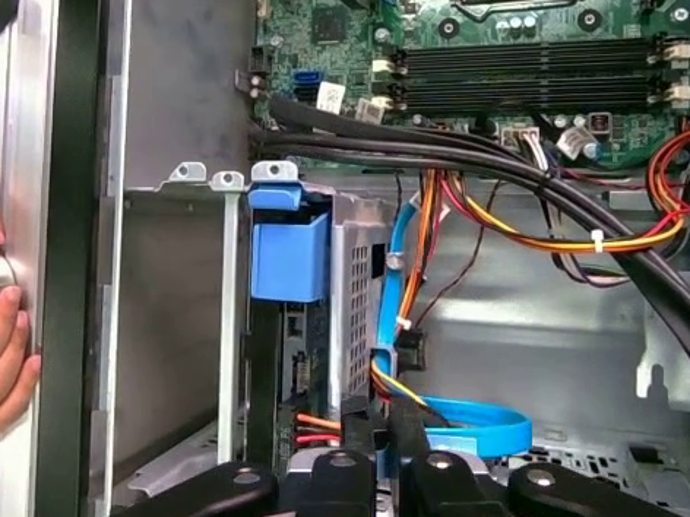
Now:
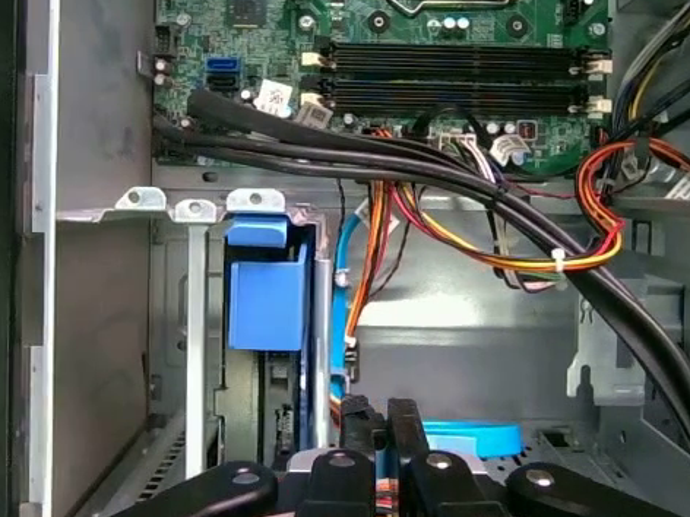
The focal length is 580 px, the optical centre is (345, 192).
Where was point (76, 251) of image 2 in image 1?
[166, 231]
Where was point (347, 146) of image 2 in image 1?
[396, 138]
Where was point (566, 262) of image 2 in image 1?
[606, 243]
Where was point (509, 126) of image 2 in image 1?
[578, 119]
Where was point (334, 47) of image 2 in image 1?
[403, 54]
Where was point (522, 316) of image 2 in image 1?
[609, 318]
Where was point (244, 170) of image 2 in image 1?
[326, 169]
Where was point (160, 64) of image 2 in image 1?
[255, 80]
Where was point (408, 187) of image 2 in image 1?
[456, 175]
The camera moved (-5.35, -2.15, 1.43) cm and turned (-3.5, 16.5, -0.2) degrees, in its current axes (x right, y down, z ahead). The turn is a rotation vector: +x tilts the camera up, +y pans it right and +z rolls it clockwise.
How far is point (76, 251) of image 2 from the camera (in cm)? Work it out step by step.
In image 1: (166, 231)
Lens distortion: small
With the camera's turn undone = (166, 231) rotated by (3.5, -16.5, 0.2) degrees = (-40, 197)
Disparity in x = -40 − 76 = -116 px
Pixels from centre = -40 − 345 = -385 px
Depth = (focal length × move right − pixels from centre × move ahead) ÷ disparity = (580 × (-5.35) − (-385) × 1.43) ÷ (-116) = (-3103 − (-550.55)) ÷ (-116) = -2552.45 ÷ (-116) = 22.0 cm
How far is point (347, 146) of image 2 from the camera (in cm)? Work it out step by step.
In image 1: (396, 138)
Lens distortion: small
With the camera's turn undone = (396, 138) rotated by (3.5, -16.5, 0.2) degrees = (227, 100)
Disparity in x = 227 − 347 = -120 px
Pixels from centre = 227 − 345 = -118 px
Depth = (focal length × move right − pixels from centre × move ahead) ÷ disparity = (580 × (-5.35) − (-118) × 1.43) ÷ (-120) = (-3103 − (-168.74)) ÷ (-120) = -2934.26 ÷ (-120) = 24.5 cm
